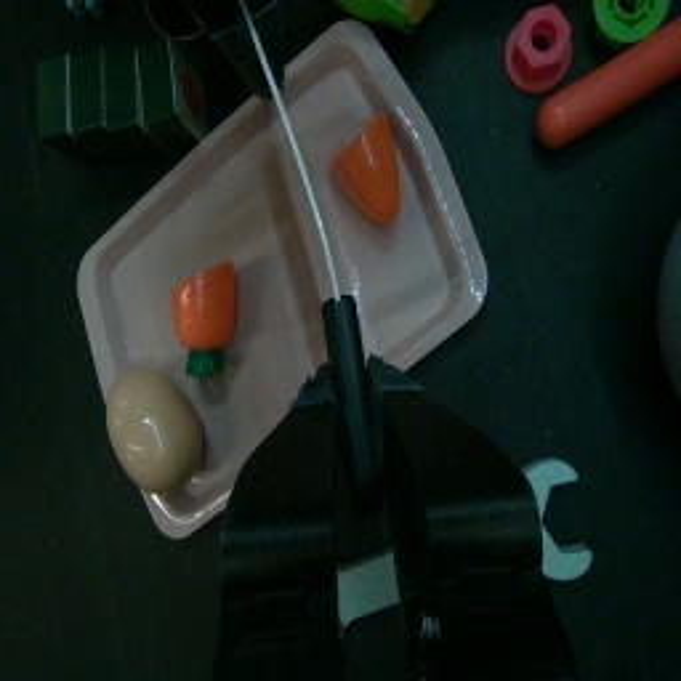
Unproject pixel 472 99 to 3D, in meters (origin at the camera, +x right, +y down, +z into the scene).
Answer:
(0.068, -0.093, 0.213)

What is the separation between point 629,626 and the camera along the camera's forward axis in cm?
18.5

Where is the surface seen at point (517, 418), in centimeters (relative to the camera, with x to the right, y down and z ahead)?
(8.4, 2.8, 19.8)

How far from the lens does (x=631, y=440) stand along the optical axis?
188mm

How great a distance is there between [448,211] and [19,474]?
11.25 inches

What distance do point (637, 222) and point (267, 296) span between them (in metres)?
0.183

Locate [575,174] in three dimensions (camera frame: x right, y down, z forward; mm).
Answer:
(114, -61, 200)

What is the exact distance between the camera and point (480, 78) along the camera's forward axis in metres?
0.213

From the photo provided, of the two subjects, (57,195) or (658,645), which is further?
(57,195)

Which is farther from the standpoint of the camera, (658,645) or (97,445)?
(97,445)

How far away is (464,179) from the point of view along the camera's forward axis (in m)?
0.211

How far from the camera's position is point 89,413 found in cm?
25.5

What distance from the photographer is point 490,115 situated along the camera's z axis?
211 mm

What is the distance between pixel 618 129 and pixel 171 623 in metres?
0.301

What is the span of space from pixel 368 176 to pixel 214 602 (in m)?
0.187

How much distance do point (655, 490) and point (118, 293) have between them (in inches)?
11.49

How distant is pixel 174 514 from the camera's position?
224mm

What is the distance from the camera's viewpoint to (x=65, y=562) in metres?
0.250

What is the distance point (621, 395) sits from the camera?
190 mm

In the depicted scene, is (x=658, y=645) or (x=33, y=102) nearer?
(x=658, y=645)

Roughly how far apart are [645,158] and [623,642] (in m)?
0.167
